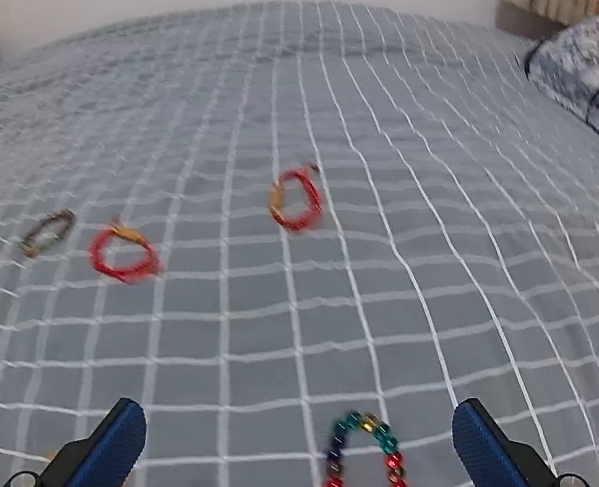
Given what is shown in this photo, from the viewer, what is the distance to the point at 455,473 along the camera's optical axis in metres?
0.174

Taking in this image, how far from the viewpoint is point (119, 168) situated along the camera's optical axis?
41.6cm

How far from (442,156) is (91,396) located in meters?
0.437

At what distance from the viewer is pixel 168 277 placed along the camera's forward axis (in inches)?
11.09

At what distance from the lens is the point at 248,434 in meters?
0.194

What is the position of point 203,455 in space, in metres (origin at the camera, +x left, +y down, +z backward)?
(0.054, 0.115, -0.182)

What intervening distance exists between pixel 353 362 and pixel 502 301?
0.134m

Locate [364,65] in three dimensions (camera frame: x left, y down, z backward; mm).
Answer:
(-134, -379, -738)

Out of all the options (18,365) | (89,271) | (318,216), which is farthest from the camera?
(318,216)

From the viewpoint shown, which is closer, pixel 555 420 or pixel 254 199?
pixel 555 420

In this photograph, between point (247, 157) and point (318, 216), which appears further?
point (247, 157)

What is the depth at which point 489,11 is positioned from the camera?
3.251 ft

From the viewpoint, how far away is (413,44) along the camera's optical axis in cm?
83.1

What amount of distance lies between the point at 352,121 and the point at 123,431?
1.666ft

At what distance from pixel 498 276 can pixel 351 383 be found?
165 millimetres

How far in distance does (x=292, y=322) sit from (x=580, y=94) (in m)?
0.807

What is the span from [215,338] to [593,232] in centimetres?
39.1

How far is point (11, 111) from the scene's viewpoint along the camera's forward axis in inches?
27.13

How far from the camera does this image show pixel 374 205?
1.172 ft

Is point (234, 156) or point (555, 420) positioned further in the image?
point (234, 156)

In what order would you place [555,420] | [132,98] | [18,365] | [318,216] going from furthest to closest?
[132,98], [318,216], [18,365], [555,420]

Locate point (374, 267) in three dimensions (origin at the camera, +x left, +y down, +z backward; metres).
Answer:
(-0.059, 0.018, -0.297)

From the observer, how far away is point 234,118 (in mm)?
522
